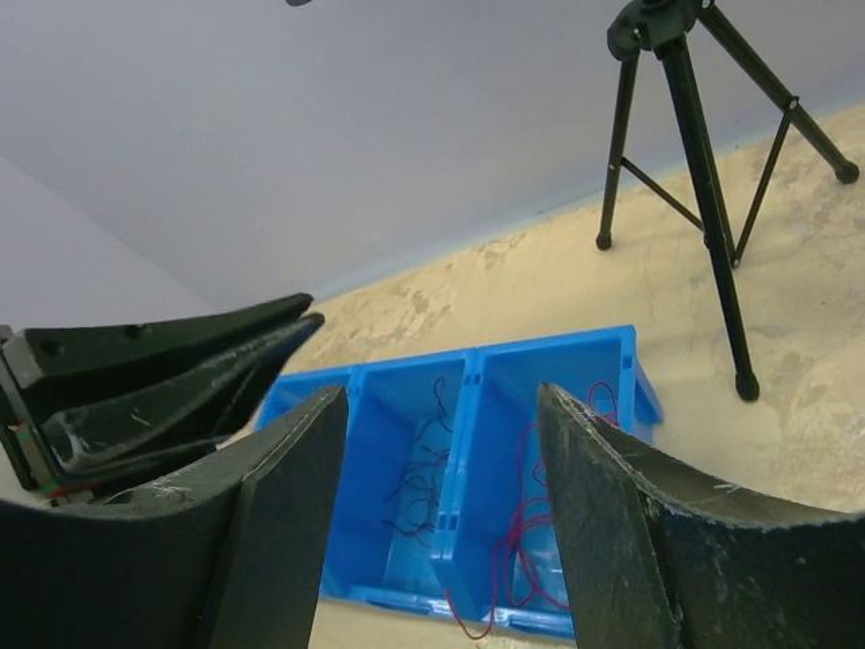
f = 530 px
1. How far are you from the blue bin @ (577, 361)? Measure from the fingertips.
14.4 in
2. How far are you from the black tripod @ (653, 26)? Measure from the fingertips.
12.8 in
